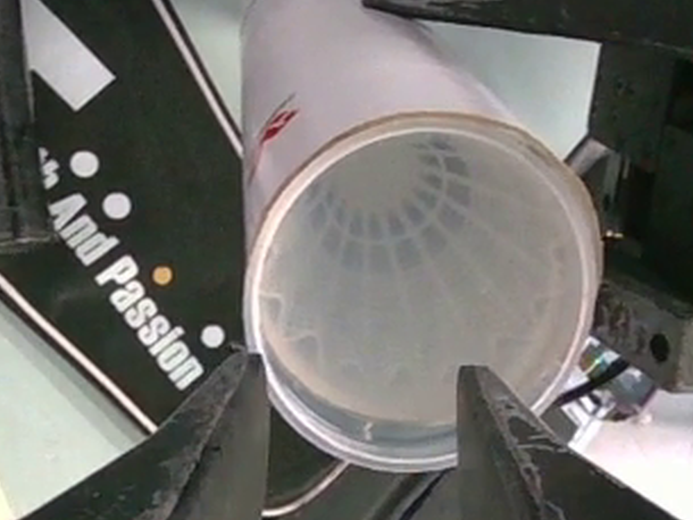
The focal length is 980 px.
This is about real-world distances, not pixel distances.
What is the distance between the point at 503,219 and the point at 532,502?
0.101m

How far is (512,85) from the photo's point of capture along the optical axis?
0.631m

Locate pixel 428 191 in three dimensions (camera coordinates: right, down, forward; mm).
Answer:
(17, -14, 199)

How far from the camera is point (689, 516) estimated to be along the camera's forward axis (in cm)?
66.0

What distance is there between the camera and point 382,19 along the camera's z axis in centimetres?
26.7

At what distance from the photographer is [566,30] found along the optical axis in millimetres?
257

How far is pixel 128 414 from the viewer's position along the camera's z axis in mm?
458

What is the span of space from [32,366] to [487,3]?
28.6 centimetres

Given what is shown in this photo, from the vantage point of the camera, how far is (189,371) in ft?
1.547

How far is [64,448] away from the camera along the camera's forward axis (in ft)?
1.486

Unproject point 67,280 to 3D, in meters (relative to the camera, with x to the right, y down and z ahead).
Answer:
(-0.127, 0.009, 0.449)

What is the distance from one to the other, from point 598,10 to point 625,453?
449 millimetres

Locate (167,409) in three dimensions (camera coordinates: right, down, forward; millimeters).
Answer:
(-85, 71, 464)

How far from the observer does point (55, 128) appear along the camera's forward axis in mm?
454

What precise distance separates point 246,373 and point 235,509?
0.157 ft

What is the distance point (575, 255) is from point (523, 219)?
0.012 m

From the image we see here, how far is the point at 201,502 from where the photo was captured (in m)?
0.091
